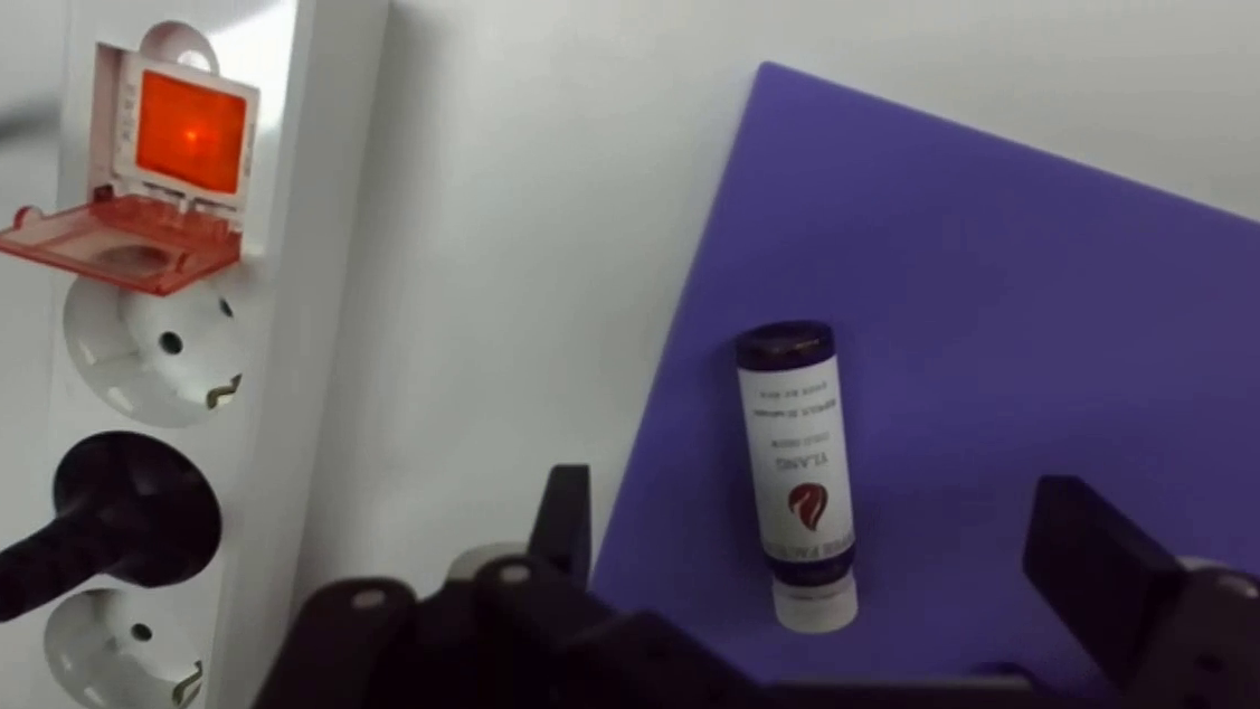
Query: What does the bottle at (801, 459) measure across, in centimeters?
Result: 2.4 centimeters
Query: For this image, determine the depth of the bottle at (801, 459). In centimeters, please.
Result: 19.6 centimeters
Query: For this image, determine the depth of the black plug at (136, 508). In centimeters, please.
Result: 18.2 centimeters
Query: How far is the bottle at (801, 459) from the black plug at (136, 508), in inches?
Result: 5.9 inches
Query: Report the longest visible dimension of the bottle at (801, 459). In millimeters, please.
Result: 81 millimeters
